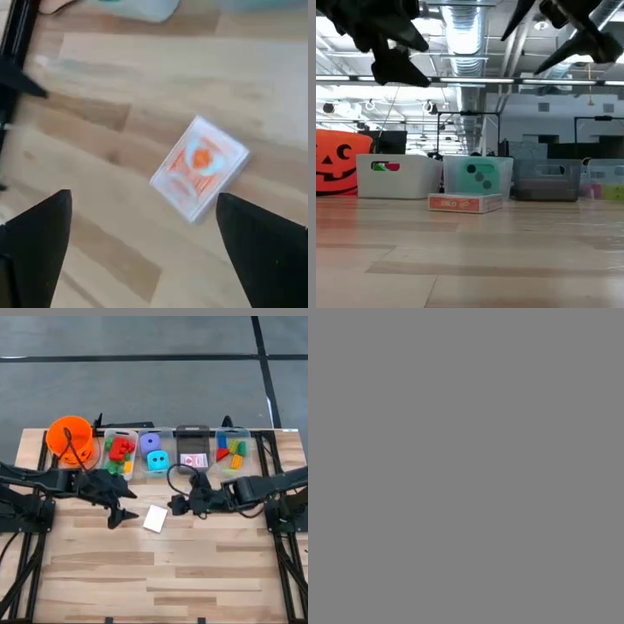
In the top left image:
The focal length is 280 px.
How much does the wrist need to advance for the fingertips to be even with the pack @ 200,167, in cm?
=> 16.3
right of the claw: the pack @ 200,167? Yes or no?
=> Yes
